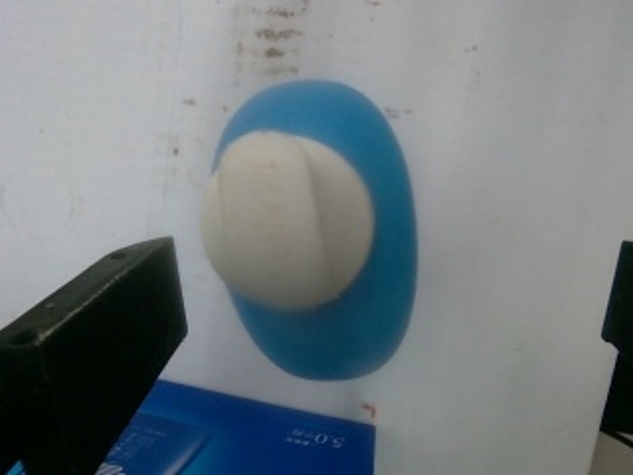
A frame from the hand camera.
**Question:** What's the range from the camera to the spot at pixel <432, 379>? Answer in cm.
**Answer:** 27 cm

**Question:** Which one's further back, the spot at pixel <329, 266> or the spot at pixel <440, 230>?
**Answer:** the spot at pixel <440, 230>

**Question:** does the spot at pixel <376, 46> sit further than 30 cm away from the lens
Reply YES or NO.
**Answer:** NO

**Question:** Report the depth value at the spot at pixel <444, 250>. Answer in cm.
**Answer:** 26 cm

